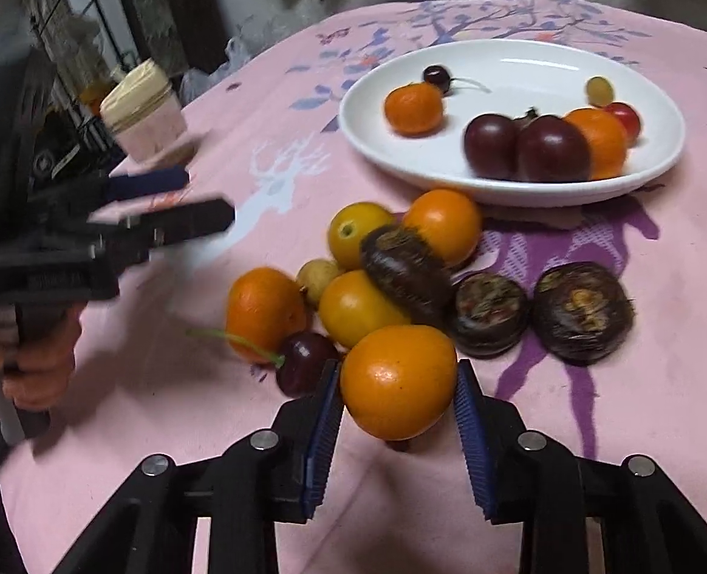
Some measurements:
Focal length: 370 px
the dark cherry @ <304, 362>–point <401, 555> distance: 8.4 centimetres
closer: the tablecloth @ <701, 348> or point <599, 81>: The tablecloth @ <701, 348>
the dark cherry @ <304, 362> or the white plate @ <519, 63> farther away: The white plate
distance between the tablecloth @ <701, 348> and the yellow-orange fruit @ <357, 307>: 15.5 centimetres
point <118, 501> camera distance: 5.7 centimetres
